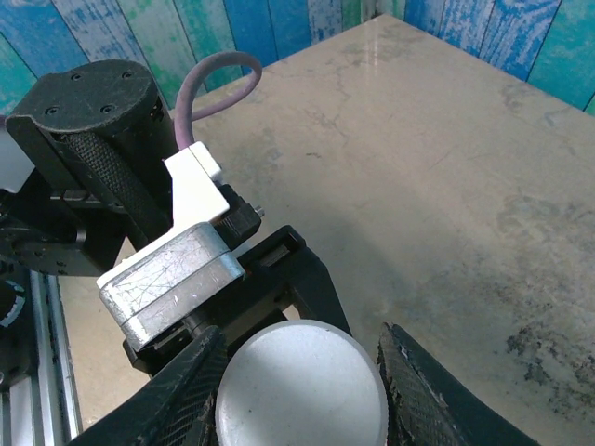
depth of pixel (531, 381)
311 mm
Pixel (96, 325) is how far from the camera?
406 mm
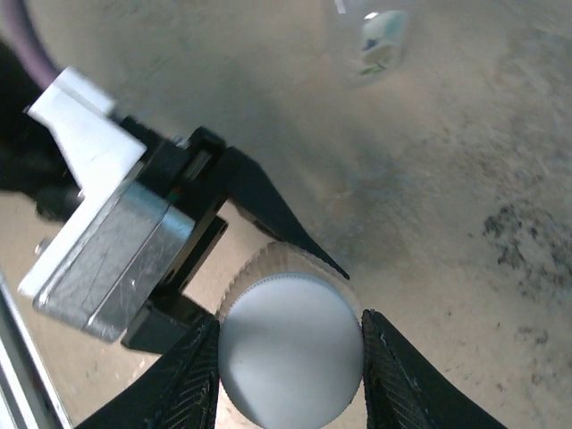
depth of pixel (178, 97)
341 mm
Pixel (217, 295) is how far from the camera?
299 mm
